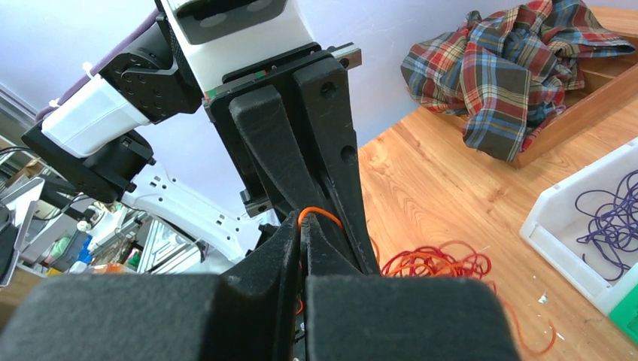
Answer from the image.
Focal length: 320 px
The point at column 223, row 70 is sixteen inches above the table.
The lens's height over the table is eighteen inches.
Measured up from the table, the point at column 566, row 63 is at three inches.
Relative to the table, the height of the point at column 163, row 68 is seventeen inches.
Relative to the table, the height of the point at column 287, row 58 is sixteen inches.
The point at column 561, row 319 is zero inches above the table.
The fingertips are fourteen inches off the table.
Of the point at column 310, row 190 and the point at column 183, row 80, the point at column 183, row 80 is higher.
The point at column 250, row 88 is sixteen inches above the table.
